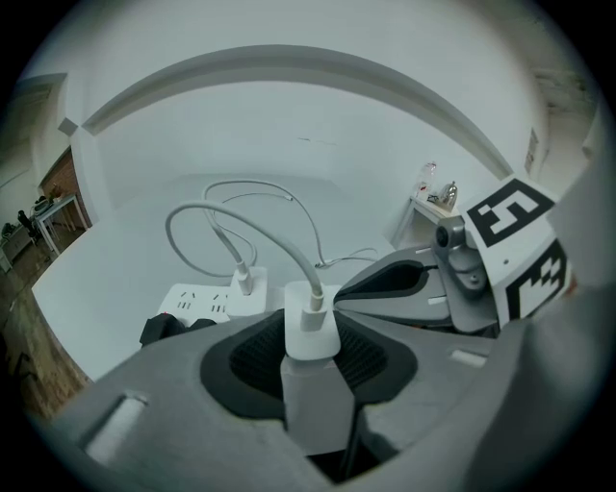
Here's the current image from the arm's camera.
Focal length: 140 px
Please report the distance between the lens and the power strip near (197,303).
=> 13.5 centimetres.
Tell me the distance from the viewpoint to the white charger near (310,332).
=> 9.0 centimetres.
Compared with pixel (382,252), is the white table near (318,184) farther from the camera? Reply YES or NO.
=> YES.
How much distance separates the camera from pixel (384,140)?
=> 76.5 centimetres.
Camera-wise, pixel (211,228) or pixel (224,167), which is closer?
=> Pixel (211,228).
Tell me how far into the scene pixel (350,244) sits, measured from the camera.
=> 32.0 centimetres.
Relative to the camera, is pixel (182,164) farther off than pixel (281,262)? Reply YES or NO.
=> YES.
